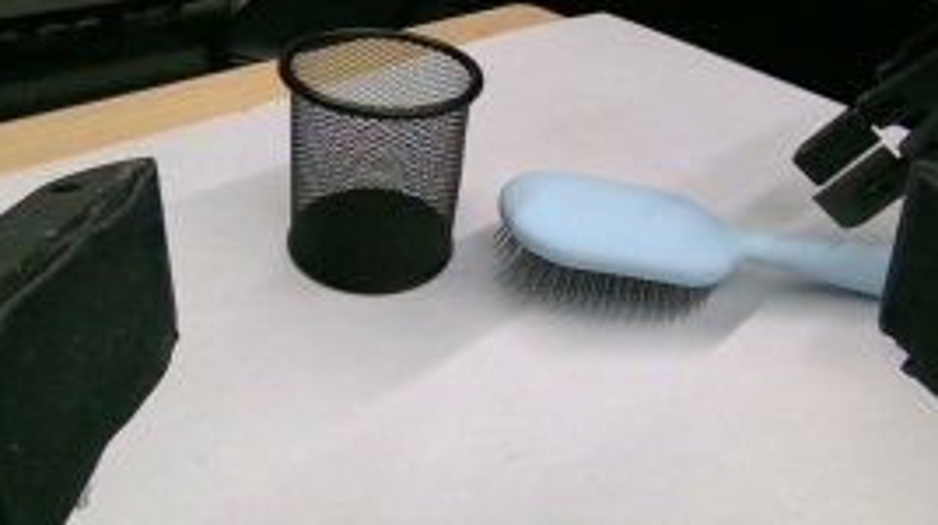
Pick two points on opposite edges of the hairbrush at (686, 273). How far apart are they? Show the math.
Actual span ≈ 5.4 cm
Endpoints: (680, 313), (699, 206)
Span in pixels = √((699 - 680)² + (313 - 206)²) = 109 px
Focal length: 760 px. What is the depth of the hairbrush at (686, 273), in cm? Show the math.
Distance = focal length × actual span / span in pixels = 760 × 5.4 / 109 = 37.7 cm
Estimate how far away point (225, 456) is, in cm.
27.3
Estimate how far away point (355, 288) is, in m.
0.354
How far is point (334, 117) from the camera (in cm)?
30.6
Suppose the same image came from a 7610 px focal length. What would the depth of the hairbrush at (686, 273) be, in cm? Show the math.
Distance = focal length × actual span / span in pixels = 7610 × 5.4 / 109 = 377.0 cm
